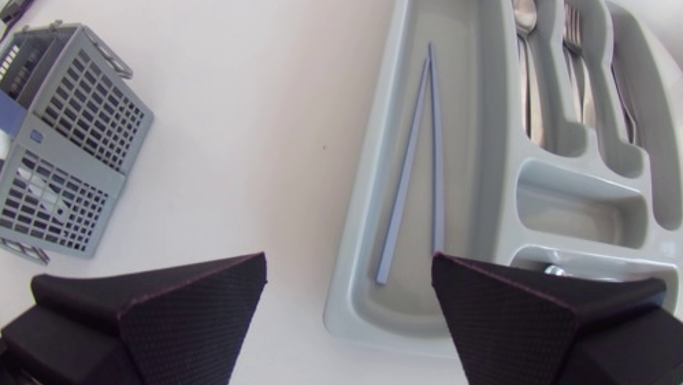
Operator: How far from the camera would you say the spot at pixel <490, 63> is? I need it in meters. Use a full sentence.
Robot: From where the picture was taken, the spot at pixel <490, 63> is about 0.205 m away.
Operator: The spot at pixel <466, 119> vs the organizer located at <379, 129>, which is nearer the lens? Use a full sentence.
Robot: Looking at the spot at pixel <466, 119> and the organizer located at <379, 129>, the camera sits closer to the organizer located at <379, 129>.
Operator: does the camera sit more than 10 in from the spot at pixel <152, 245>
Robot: no
